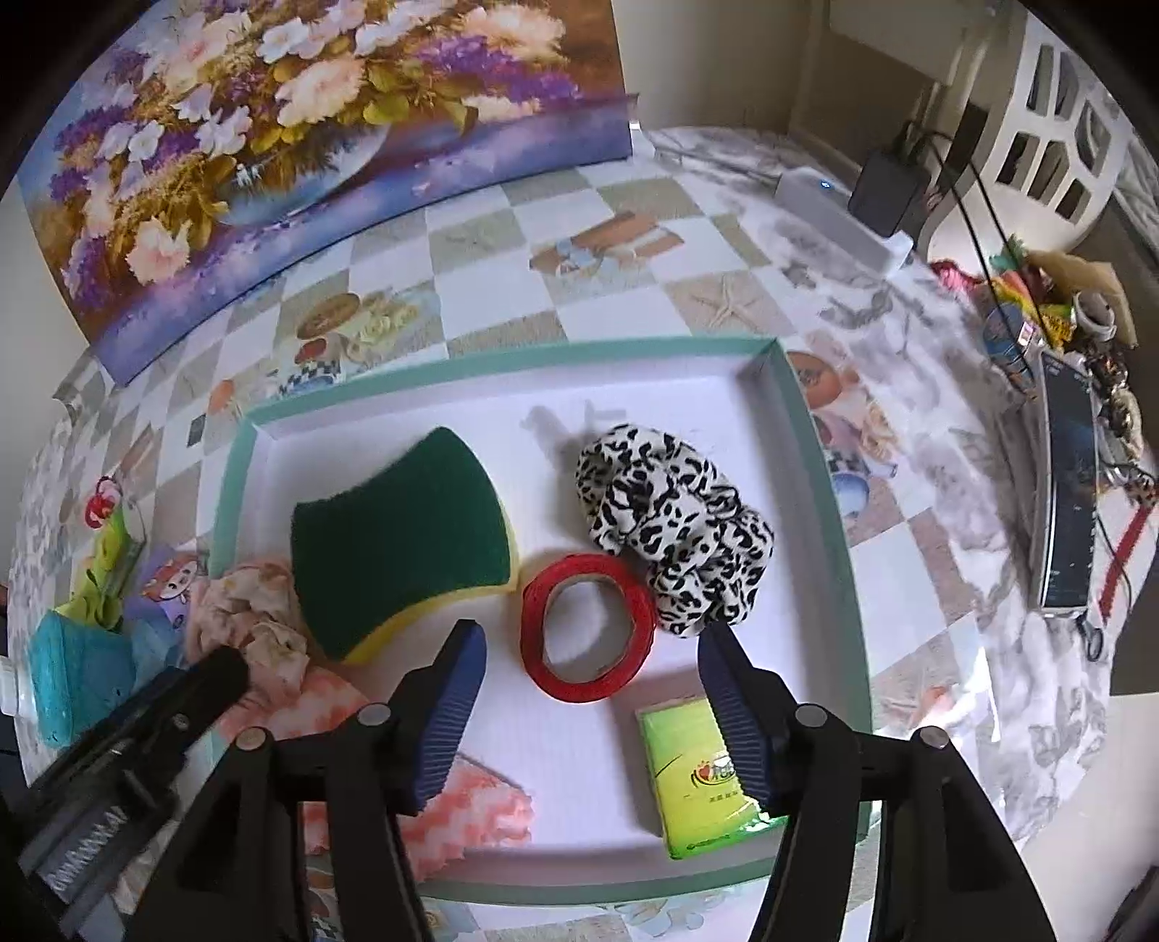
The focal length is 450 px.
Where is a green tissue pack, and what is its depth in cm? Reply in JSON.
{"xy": [703, 776], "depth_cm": 13.5}
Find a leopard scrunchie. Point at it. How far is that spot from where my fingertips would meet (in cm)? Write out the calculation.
Where the fingertips would meet: pixel (590, 633), depth: about 12.9 cm
Leopard scrunchie: pixel (673, 522), depth: about 15.4 cm
Forward = object depth - fingertip depth = 15.4 - 12.9 = 2.5 cm
Right of the fingertips: about 2.9 cm
Down from the fingertips: about -3.2 cm
Straight-line distance = sqrt(forward^2 + right^2 + down^2) = sqrt(2.5^2 + 2.9^2 + (-3.2)^2) = 5.0 cm
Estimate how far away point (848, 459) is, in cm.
20.0
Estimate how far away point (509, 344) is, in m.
0.231
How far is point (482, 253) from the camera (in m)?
0.259
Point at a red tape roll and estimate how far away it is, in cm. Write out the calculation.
Pixel: (579, 566)
Opposite edges: (584, 703), (592, 554)
Size in pixels = sqrt((592 - 584)^2 + (703 - 554)^2) = 149 px
Real size: about 5.7 cm
Depth = focal length * real size / size in pixels = 450 * 5.7 / 149 = 17.2 cm
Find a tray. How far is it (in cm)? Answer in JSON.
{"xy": [818, 472], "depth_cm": 17.2}
